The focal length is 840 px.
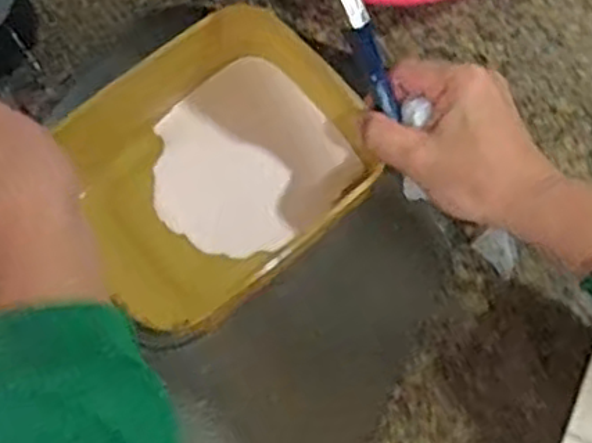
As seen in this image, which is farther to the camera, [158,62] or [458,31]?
[458,31]

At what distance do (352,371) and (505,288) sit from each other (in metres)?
0.20

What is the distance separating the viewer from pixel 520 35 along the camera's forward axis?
645mm

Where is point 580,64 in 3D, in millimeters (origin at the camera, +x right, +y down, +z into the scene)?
(220, -122, 626)

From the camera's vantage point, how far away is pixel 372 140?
1.699ft

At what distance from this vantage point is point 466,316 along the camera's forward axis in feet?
1.83

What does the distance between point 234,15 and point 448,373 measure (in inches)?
10.87

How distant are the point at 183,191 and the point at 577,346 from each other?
291 millimetres

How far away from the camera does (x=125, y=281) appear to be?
23.11 inches

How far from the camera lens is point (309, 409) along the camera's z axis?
28.59 inches

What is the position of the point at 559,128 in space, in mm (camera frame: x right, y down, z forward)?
(198, -70, 611)

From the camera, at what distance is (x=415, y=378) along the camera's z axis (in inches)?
21.54

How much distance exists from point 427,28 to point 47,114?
1.024 ft

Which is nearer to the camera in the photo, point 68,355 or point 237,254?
point 68,355

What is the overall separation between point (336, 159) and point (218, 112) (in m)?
0.09

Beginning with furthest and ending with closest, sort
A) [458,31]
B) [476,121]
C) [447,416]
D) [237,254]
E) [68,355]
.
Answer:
[458,31] → [237,254] → [447,416] → [476,121] → [68,355]

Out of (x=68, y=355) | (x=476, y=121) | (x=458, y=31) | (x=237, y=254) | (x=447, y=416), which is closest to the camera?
(x=68, y=355)

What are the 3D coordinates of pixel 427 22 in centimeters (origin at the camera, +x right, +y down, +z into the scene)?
(10.6, -16.0, 66.1)

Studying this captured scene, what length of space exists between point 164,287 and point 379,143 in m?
0.18

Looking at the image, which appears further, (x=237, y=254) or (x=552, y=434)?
(x=237, y=254)

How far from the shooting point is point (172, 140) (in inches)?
24.26

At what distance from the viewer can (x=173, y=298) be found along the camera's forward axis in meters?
0.58

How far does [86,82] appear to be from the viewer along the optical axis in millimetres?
698
